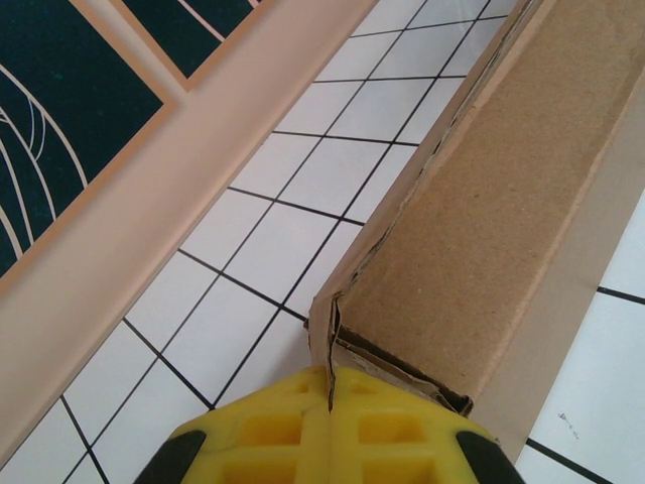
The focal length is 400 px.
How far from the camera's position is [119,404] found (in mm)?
378

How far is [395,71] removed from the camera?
48.0 centimetres

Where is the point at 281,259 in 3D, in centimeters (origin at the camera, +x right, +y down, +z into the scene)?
(-3.7, 1.5, 38.6)

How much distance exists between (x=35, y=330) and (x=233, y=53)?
0.41 meters

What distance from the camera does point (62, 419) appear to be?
405 mm

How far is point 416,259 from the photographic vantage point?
11.5 cm

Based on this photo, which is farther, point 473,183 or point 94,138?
point 94,138

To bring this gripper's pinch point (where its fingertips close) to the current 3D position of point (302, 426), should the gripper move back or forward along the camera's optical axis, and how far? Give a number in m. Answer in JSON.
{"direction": "back", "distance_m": 0.026}

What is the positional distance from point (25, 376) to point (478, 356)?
0.52 metres

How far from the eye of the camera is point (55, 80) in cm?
39.6

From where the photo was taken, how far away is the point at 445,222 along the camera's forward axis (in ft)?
0.38

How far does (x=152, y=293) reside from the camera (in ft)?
1.50

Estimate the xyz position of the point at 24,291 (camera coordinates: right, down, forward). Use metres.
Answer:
(-0.315, 0.051, 0.421)

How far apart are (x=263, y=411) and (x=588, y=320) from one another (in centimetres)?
23.0

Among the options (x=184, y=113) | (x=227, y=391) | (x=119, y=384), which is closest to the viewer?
(x=227, y=391)

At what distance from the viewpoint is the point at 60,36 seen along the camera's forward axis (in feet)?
1.28

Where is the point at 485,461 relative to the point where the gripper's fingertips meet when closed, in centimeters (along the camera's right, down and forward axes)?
(2.2, -0.3, -3.7)

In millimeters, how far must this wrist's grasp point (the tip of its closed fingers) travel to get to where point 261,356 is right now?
249

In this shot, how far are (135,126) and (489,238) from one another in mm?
454

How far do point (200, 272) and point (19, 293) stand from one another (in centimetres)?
18.9

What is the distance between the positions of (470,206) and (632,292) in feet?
0.59

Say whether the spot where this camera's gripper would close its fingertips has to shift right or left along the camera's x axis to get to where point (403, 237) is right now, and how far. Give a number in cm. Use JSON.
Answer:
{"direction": "right", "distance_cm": 2.3}

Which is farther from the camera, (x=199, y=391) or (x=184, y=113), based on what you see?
(x=184, y=113)

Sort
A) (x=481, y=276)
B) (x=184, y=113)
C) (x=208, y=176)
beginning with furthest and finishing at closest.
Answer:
1. (x=208, y=176)
2. (x=184, y=113)
3. (x=481, y=276)

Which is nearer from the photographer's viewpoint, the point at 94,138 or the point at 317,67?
the point at 94,138

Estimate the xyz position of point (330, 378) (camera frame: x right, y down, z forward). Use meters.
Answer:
(0.002, 0.027, 0.080)

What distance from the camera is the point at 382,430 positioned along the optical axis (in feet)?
0.24
